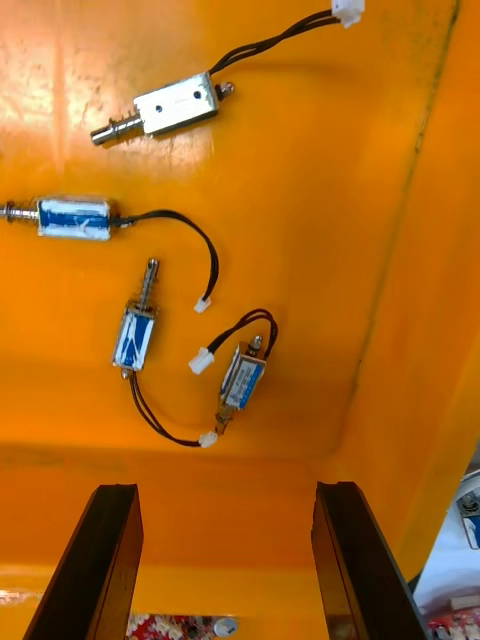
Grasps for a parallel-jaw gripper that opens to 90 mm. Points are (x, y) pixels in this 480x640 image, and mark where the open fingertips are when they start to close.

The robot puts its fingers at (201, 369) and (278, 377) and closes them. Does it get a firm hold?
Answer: Yes

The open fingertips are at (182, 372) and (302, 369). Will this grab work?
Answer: Yes

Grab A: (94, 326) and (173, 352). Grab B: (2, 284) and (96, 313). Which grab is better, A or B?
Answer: A

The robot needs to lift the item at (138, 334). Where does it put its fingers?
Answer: [[100, 308], [178, 328]]

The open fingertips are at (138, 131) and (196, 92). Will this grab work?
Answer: No

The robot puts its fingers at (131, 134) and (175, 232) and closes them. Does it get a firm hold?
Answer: No

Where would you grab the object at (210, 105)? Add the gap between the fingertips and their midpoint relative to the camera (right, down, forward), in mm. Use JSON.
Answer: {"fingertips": [[144, 63], [178, 159]], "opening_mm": 37, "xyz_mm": [-27, -78, 156]}

